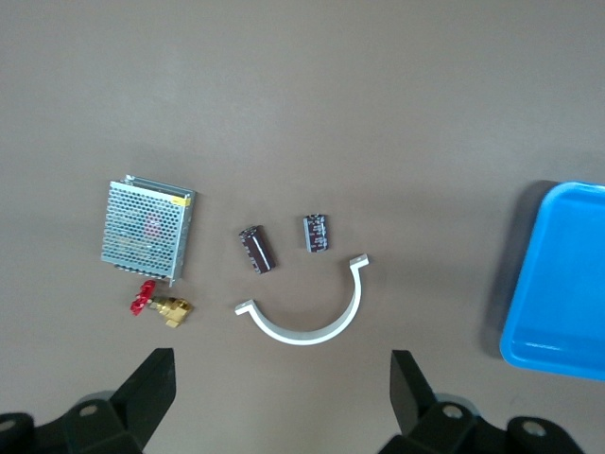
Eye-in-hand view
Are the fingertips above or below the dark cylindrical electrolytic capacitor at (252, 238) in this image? The fingertips appear below the dark cylindrical electrolytic capacitor at (252, 238) in the image.
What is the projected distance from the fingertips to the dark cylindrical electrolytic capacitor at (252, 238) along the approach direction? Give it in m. Roughly 0.329 m.
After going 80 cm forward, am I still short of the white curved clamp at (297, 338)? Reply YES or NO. NO
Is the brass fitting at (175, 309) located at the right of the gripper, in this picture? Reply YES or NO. NO
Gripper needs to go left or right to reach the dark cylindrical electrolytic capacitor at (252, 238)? Left, as far as I can tell.
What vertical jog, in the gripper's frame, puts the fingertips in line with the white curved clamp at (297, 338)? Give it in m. It's 0.122 m down in the gripper's frame.
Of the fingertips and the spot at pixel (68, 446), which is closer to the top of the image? The fingertips are closer to the top edge than the spot at pixel (68, 446).
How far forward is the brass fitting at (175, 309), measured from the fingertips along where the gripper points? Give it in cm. About 34.6 cm along the axis.
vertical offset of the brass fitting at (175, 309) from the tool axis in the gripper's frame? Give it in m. Move the gripper 0.079 m down.
